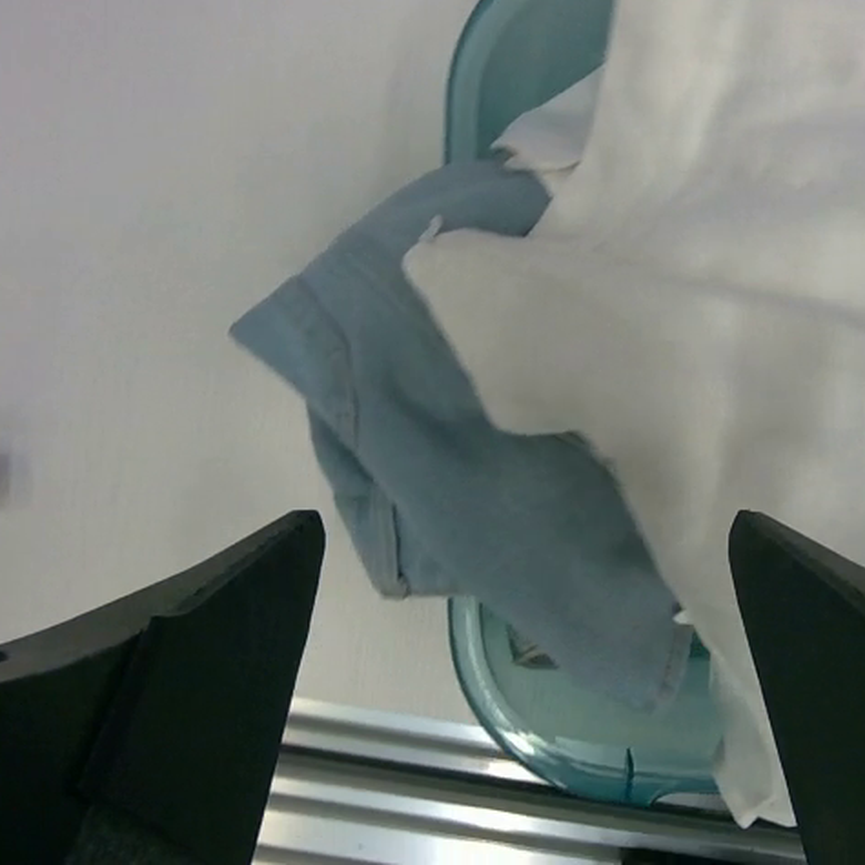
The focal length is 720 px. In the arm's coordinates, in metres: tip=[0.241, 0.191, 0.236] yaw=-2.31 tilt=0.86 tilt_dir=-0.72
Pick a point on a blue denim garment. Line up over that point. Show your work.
Blue denim garment: pixel (472, 483)
Spot straight below the gripper: (534, 484)
Error right in the image ≈ -0.023 m
Error up in the image ≈ 0.000 m
Image right, in the arm's axes = (cos(yaw), sin(yaw)) = (cos(-2.31), sin(-2.31)) = (-0.674, -0.739)
Image up, in the arm's axes = (-sin(yaw), cos(yaw)) = (0.739, -0.674)
Move = error right × image right + error up × image up = -0.023 × (-0.674, -0.739) + 0.000 × (0.739, -0.674) = (0.016, 0.017) m
New position = tip + move = (0.241, 0.191) + (0.016, 0.017) = (0.257, 0.208) m
Length of the move = √(0.016² + 0.017²) = 0.023 m
Lined up to begin with (within 0.02 m)? 0.023 ≥ 0.02, so no
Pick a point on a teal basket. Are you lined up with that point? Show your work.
Teal basket: pixel (563, 711)
Spot straight below the gripper: (534, 484)
Error right in the image ≈ 0.011 m
Error up in the image ≈ -0.097 m
Image right, in the arm's axes = (cos(yaw), sin(yaw)) = (cos(-2.31), sin(-2.31)) = (-0.674, -0.739)
Image up, in the arm's axes = (-sin(yaw), cos(yaw)) = (0.739, -0.674)
Move = error right × image right + error up × image up = 0.011 × (-0.674, -0.739) + (-0.097) × (0.739, -0.674) = (-0.079, 0.057) m
New position = tip + move = (0.241, 0.191) + (-0.079, 0.057) = (0.162, 0.248) m
Length of the move = √((-0.079)² + 0.057²) = 0.097 m
Lined up (within 0.02 m)? 0.097 ≥ 0.02, so no
